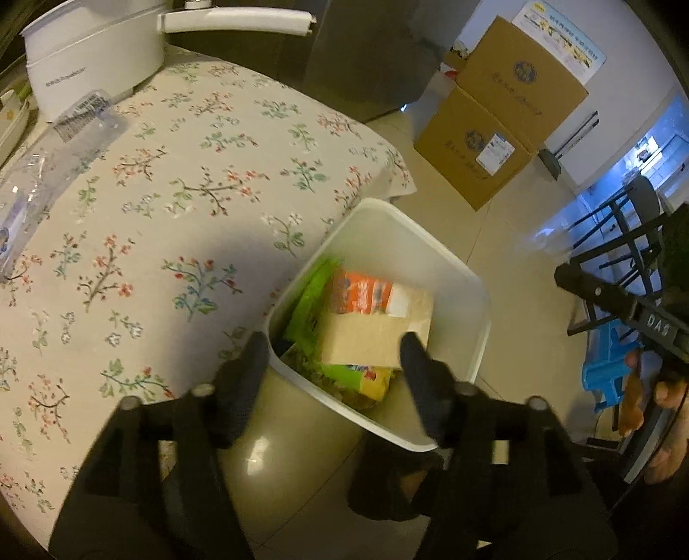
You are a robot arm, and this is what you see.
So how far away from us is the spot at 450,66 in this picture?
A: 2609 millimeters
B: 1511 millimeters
B: 1511 millimeters
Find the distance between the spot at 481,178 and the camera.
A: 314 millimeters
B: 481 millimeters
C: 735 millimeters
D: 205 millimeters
C: 735 millimeters
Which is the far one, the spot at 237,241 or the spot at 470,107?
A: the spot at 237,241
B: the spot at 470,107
B: the spot at 470,107
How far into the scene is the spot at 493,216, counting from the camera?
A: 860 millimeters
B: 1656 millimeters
A: 860 millimeters
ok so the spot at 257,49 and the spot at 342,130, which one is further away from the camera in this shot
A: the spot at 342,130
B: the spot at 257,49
B: the spot at 257,49
